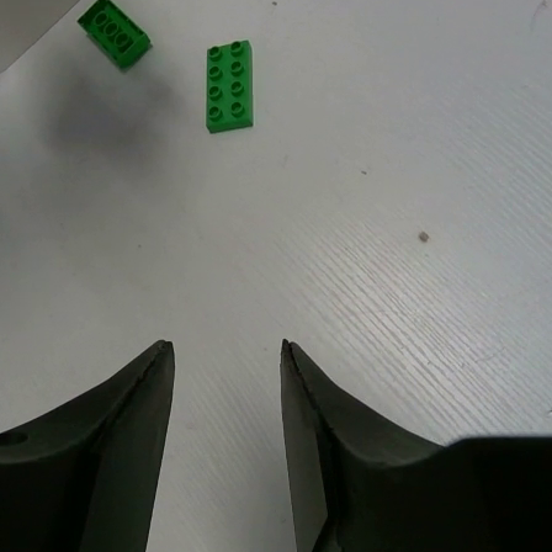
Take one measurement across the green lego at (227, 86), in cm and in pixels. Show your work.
Actual size: about 3.1 cm
Edges: (208, 87), (252, 86)
Size in the image = sqrt((252 - 208)^2 + (87 - 86)^2) = 44 px
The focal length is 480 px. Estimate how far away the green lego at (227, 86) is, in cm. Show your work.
Depth = focal length * actual size / size in the image = 480 * 3.1 / 44 = 33.8 cm
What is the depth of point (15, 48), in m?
0.41
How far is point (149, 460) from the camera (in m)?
0.12
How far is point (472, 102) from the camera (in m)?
0.29
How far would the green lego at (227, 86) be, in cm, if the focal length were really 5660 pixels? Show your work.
Depth = focal length * actual size / size in the image = 5660 * 3.1 / 44 = 398.8 cm
